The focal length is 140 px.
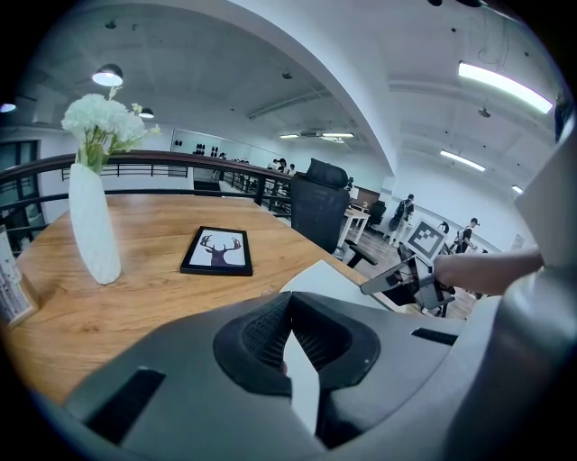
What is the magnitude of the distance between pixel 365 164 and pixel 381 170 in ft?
2.161

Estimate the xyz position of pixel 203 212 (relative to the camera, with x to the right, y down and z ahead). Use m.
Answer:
(-0.363, -0.064, 0.522)

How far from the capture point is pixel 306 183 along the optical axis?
89.8 cm

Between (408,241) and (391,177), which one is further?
(391,177)

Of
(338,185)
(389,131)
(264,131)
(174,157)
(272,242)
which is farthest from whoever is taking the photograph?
(264,131)

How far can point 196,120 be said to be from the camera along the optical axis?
3.821 m

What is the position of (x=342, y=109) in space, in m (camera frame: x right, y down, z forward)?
(1.454, -3.249, 2.877)

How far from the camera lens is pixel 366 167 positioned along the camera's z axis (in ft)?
14.792

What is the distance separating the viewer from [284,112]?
13.058 feet

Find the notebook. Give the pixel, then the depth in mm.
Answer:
(320, 277), 352 mm

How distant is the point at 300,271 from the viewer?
1.183 feet

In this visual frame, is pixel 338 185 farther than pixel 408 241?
Yes

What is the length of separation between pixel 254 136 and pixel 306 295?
23.526 ft

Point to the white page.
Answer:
(310,396)

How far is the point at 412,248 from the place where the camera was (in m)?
0.199

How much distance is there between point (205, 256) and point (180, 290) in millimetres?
102

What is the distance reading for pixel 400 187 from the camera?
386.0cm

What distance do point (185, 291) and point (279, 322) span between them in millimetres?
219

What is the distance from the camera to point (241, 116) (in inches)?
184.88
